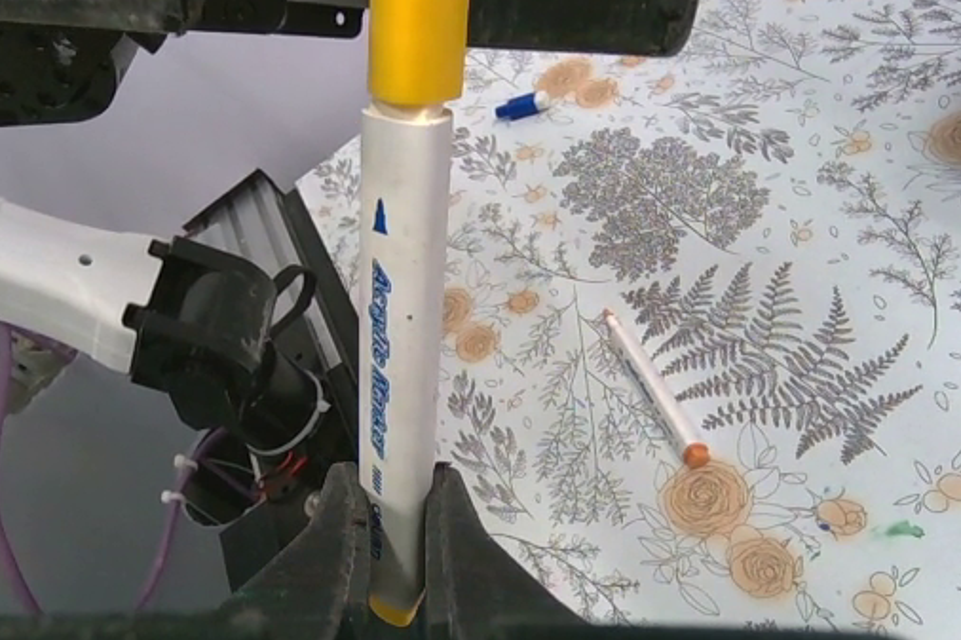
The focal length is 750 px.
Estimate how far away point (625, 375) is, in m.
0.408
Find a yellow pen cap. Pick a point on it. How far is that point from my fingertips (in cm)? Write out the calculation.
Where the fingertips would meet: at (403, 486), depth ≈ 14.9 cm
Yellow pen cap: at (420, 12), depth ≈ 8.8 cm
Ahead = object depth - fingertip depth = 8.8 - 14.9 = -6.1 cm
Right of the fingertips ≈ 0.3 cm
Down from the fingertips ≈ -6.4 cm
Total distance = sqrt(ahead^2 + right^2 + down^2) = sqrt((-6.1)^2 + 0.3^2 + (-6.4)^2) = 8.8 cm
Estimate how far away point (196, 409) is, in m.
0.429
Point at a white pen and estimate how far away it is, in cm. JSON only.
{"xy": [407, 306], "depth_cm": 10.9}
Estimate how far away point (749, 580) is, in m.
0.323
